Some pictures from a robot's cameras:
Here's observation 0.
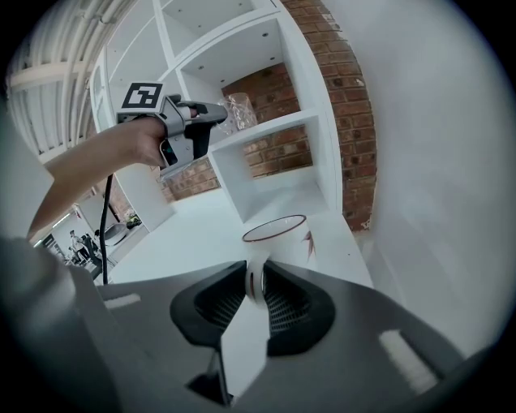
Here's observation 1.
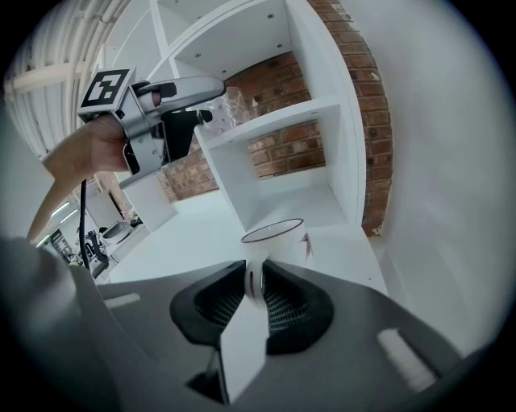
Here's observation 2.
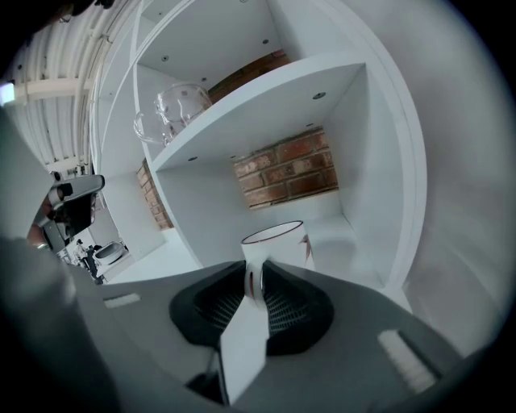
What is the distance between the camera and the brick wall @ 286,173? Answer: around 39.3 cm
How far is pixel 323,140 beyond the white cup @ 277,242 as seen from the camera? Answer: around 21.8 cm
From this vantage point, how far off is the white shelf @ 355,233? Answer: around 19.9 cm
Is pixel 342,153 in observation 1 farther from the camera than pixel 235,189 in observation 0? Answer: nope
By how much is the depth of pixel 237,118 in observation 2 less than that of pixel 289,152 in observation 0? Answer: 42.0 cm
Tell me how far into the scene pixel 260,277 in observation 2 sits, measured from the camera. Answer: around 9.8 cm
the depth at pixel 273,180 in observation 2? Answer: around 41.6 cm
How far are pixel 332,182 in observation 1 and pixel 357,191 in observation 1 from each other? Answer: around 15.7 cm
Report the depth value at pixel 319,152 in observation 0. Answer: around 28.2 cm
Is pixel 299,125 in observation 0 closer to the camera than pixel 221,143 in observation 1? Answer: nope
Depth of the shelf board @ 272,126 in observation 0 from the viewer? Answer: around 22.2 cm
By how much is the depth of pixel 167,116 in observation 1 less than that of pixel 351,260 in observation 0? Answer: 6.6 cm
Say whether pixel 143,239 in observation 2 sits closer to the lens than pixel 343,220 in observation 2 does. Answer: nope
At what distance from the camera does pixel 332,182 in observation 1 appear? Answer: around 33.5 cm
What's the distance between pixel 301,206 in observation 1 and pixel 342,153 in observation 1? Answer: around 18.7 cm
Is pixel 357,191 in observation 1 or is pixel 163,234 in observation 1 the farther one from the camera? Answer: pixel 163,234 in observation 1
